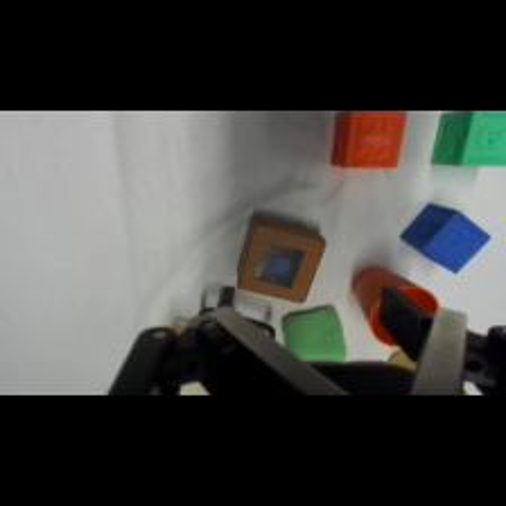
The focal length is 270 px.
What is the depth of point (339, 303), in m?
0.39
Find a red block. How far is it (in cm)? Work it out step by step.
Position in the image: (364, 138)
Opposite edges: (335, 140), (400, 140)
Apparent size = 400 − 335 = 65 px
Real size ≈ 6.4 cm
Depth = focal length × real size ÷ apparent size = 270 × 6.4 ÷ 65 = 26.6 cm
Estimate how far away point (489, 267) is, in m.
0.38
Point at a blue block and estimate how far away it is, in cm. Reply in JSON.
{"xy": [446, 236], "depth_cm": 30.8}
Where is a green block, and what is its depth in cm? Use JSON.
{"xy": [470, 138], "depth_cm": 27.6}
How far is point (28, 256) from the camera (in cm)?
35.7
